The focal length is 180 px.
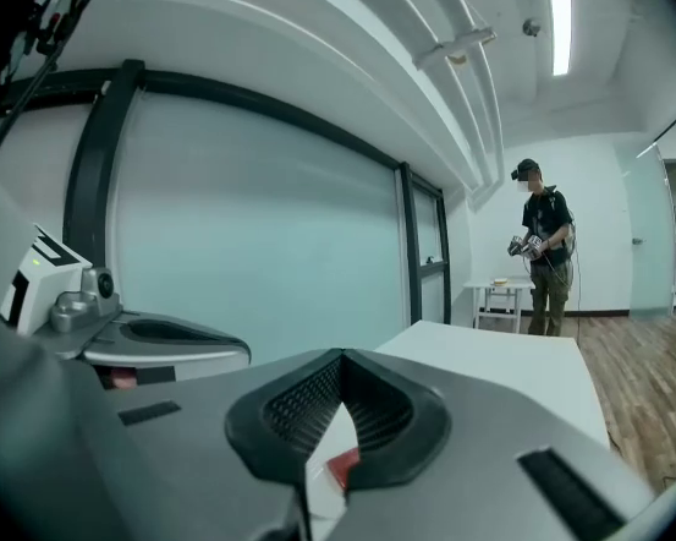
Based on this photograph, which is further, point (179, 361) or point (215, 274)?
point (215, 274)

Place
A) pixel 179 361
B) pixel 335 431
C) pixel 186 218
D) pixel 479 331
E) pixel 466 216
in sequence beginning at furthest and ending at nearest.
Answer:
pixel 466 216
pixel 479 331
pixel 186 218
pixel 335 431
pixel 179 361

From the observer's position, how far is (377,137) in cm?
96.5

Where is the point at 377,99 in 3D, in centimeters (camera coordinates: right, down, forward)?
(17.9, -77.6, 64.8)

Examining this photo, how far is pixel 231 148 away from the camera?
22.82 inches

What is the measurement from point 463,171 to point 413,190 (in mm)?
935

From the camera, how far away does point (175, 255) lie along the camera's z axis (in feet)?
1.60

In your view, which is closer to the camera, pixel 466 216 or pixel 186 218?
pixel 186 218

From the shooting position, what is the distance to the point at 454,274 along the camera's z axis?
6.355 ft

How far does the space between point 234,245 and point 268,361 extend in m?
0.49

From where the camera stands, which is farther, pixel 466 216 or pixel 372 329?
pixel 466 216

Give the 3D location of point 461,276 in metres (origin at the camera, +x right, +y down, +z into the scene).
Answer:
(1.397, 0.073, 1.877)

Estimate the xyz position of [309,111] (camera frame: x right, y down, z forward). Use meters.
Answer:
(-0.138, -0.765, 0.722)

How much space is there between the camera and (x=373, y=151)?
106.7 centimetres

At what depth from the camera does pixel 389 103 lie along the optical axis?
680mm

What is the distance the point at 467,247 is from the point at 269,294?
2.03 meters

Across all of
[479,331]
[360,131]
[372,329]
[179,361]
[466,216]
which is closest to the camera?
[179,361]

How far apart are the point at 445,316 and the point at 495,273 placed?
44.40 inches

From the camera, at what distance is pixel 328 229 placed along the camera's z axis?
0.91m

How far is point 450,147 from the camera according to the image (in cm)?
131.8

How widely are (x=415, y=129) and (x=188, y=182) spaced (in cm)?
114.8

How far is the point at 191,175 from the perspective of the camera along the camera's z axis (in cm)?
49.8

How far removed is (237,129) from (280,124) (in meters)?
0.21
